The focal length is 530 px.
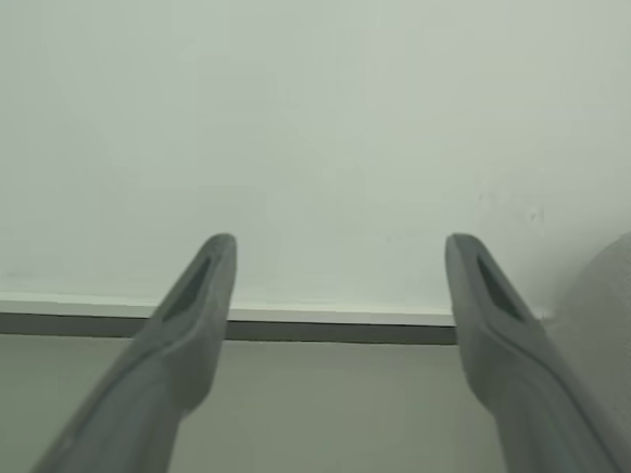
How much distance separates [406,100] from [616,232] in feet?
1.346

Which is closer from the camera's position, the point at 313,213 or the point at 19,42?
the point at 19,42

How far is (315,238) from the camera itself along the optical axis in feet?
2.300

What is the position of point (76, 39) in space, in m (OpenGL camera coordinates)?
(-0.235, 0.195, -0.523)

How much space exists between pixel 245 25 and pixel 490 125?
0.314 m

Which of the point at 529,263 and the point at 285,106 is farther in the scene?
the point at 529,263

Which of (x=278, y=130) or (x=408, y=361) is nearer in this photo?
(x=278, y=130)

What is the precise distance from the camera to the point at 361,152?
2.093ft

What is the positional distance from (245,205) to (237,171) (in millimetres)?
48

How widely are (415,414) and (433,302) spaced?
169mm

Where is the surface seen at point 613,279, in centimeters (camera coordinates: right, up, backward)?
(34.8, -5.0, -60.0)

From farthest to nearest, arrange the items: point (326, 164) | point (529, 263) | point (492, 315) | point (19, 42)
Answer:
point (529, 263) > point (326, 164) > point (19, 42) > point (492, 315)

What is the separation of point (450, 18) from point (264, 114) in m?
0.227

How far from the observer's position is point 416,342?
0.848 m

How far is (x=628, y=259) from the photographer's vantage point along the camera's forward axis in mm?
594

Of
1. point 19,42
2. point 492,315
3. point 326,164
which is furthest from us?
point 326,164

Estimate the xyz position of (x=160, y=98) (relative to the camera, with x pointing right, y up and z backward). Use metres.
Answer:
(-0.166, 0.148, -0.568)

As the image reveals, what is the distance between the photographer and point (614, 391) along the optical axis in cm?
56.7

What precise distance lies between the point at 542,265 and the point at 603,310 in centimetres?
19.5

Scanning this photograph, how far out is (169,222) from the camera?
65.9 centimetres

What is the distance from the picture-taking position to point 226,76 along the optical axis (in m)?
0.564

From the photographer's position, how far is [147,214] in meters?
0.648

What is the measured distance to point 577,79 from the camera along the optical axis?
62.0 cm
